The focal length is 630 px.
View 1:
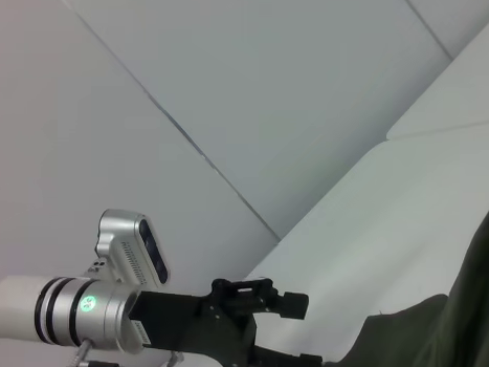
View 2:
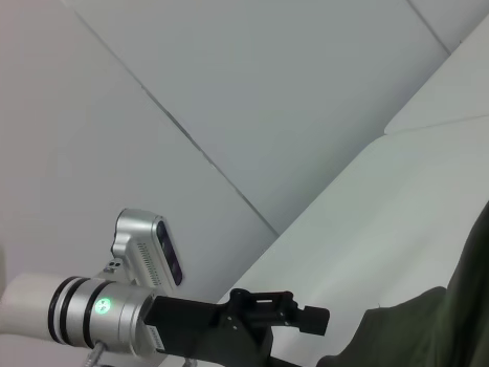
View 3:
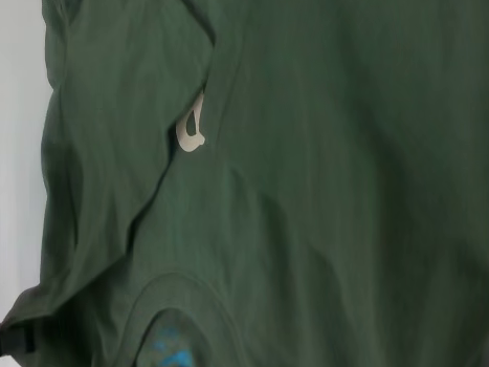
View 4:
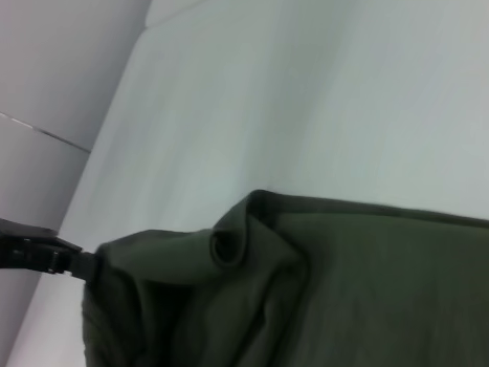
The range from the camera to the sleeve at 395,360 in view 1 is 466 mm.
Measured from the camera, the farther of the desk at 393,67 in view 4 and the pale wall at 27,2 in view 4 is the pale wall.
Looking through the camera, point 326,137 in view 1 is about 985 mm away.
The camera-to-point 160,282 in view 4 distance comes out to 506 mm.
